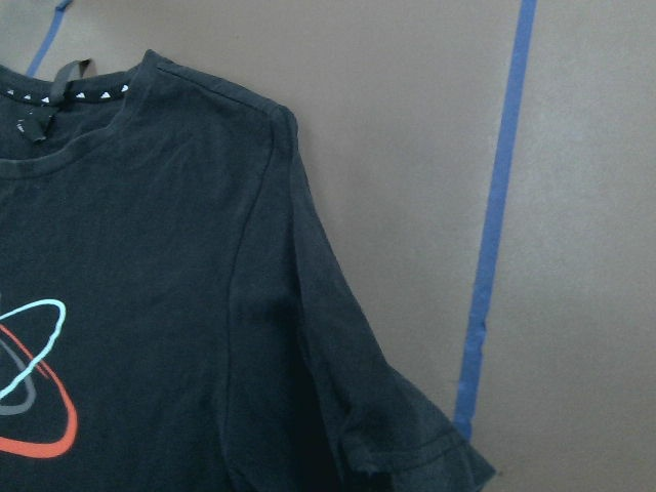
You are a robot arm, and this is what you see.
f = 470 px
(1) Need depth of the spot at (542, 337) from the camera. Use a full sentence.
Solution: The spot at (542, 337) sits 10.0 in from the camera.
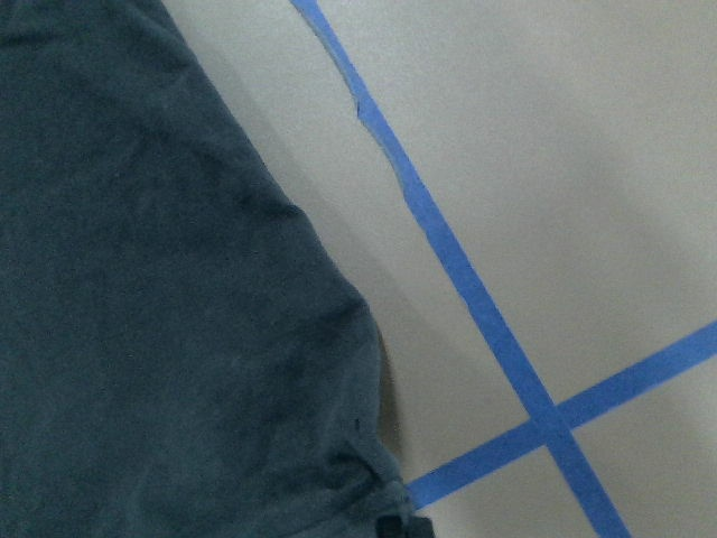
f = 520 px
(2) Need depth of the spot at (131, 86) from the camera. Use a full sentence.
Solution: The spot at (131, 86) sits 9.1 in from the camera.
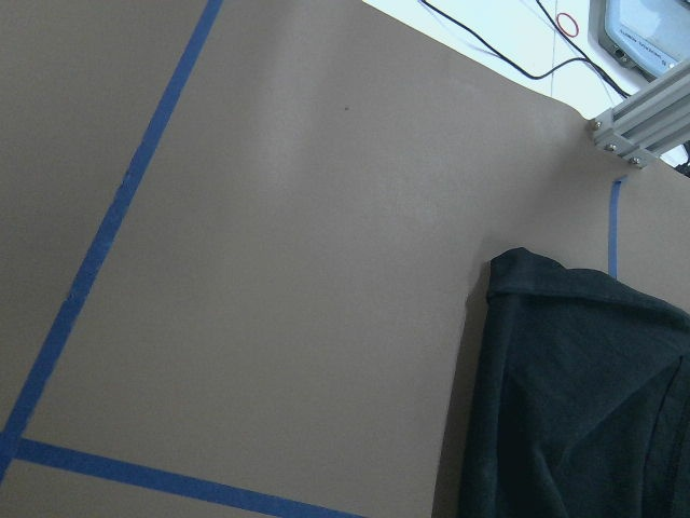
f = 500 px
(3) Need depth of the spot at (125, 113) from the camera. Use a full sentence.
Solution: The spot at (125, 113) sits 12.8 in from the camera.
